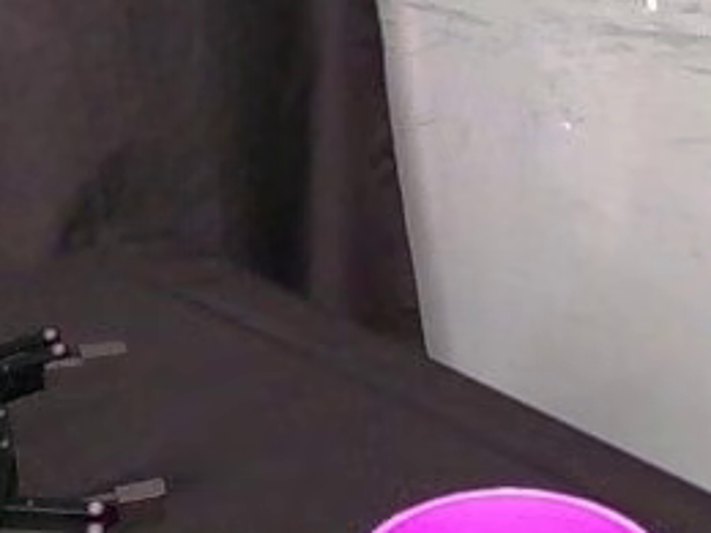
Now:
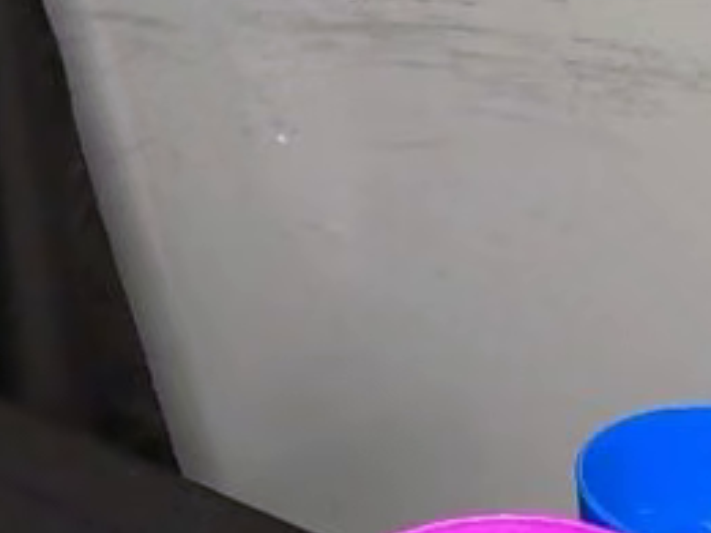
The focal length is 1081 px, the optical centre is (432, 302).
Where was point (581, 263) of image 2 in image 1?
out of view
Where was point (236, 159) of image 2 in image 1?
[522, 139]
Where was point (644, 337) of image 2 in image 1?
out of view
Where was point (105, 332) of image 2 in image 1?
[386, 277]
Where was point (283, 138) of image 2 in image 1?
[568, 124]
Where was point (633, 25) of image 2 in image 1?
out of view
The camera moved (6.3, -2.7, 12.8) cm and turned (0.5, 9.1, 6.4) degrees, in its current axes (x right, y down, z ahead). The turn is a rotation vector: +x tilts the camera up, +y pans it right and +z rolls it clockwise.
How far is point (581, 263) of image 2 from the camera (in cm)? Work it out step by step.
Match in image 1: out of view, so can't triangulate
Depth by eye ≈ 67.9 cm
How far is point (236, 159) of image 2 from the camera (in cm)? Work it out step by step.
Match in image 1: (522, 139)
Lens distortion: small
With the camera's turn undone = (522, 139) rotated by (-0.5, -9.1, -6.4) degrees = (332, 149)
Parallax in x = 332 - 236 = 96 px
Pixels from centre = 332 - 432 = -100 px
Depth = (focal length × move right - pixels from centre × move ahead) / parallax = (1081 × 6.3 - (-100) × 12.8) / 96 = (6810.3 - (-1280)) / 96 = 8090.3 / 96 = 84.3 cm
